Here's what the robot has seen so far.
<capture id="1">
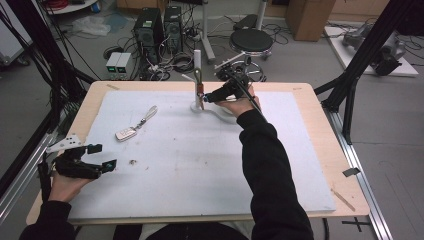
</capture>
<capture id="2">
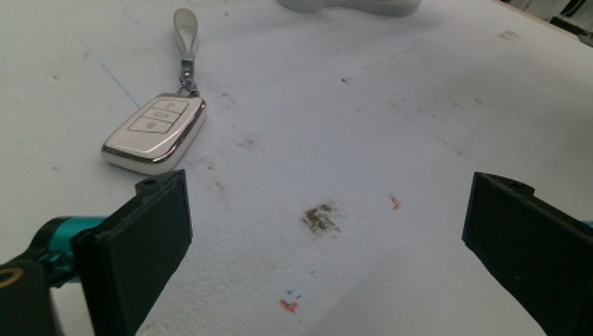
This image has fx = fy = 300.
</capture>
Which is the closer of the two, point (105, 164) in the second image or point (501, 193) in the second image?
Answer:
Point (501, 193) in the second image.
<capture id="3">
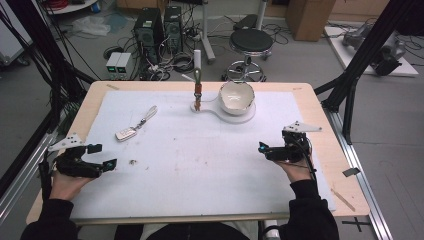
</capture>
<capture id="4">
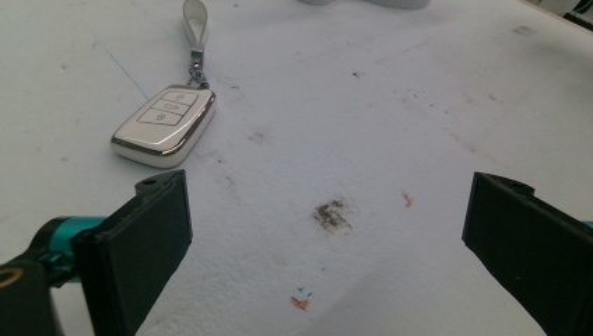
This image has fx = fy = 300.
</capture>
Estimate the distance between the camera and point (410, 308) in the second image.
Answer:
0.159m.
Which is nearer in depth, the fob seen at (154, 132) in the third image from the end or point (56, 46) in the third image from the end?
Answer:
The fob seen at (154, 132) in the third image from the end.
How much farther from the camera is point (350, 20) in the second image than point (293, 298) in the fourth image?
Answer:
0.240m.
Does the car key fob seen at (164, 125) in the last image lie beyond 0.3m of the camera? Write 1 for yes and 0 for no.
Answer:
0
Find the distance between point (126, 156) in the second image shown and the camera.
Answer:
0.172m.
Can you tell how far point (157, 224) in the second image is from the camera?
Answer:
0.076m.
